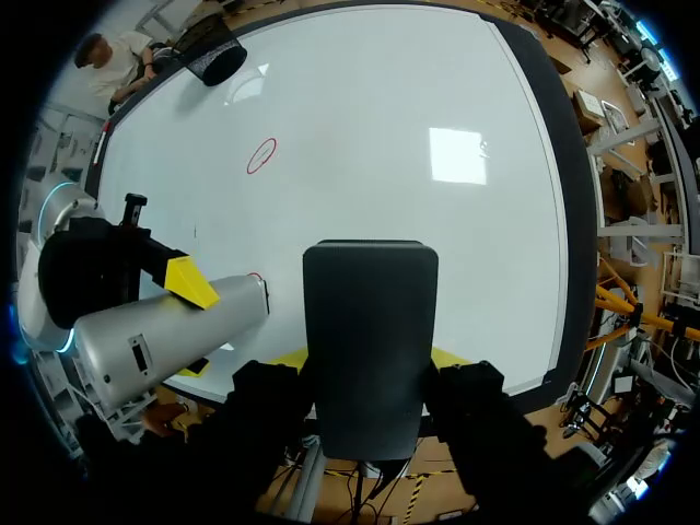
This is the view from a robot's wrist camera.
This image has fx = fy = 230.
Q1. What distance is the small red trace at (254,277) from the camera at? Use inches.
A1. approximately 8.6 inches

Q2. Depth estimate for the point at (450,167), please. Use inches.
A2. approximately 8.0 inches

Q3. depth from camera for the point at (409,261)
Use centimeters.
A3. approximately 7.9 centimeters

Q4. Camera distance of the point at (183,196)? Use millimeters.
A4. approximately 225 millimeters

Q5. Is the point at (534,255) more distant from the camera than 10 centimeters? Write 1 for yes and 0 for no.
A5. 1

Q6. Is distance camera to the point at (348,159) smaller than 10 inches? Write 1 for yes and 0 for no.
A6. 1

